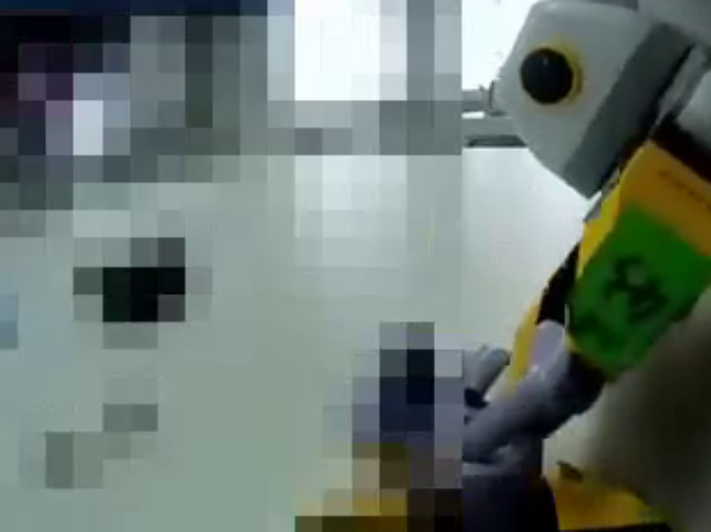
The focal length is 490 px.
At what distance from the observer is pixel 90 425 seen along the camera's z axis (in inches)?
6.54

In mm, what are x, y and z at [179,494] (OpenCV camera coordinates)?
(-59, 69, 132)

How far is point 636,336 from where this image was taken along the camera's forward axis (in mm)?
64

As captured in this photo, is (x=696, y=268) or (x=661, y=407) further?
(x=661, y=407)

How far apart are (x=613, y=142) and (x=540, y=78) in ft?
0.118

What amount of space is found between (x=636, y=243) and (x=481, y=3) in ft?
15.047

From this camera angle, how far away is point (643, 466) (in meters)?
0.109

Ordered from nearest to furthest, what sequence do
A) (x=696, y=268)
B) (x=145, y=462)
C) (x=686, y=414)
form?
(x=696, y=268) < (x=686, y=414) < (x=145, y=462)

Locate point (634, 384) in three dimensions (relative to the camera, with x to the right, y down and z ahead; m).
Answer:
(0.095, 0.044, 0.146)

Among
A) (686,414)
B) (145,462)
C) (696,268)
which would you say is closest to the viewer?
(696,268)

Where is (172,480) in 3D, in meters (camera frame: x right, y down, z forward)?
(-0.063, 0.067, 0.138)

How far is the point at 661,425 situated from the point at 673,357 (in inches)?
1.78

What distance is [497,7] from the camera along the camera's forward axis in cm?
378.6

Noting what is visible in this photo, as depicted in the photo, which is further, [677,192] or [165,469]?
[165,469]

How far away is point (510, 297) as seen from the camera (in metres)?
0.233

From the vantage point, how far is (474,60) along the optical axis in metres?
4.066

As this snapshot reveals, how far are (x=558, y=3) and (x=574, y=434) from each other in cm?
15.1

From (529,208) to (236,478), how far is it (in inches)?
13.30

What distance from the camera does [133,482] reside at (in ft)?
0.451

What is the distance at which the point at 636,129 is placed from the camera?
144mm

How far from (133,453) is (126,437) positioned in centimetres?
1.1

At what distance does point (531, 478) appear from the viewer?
0.090 meters
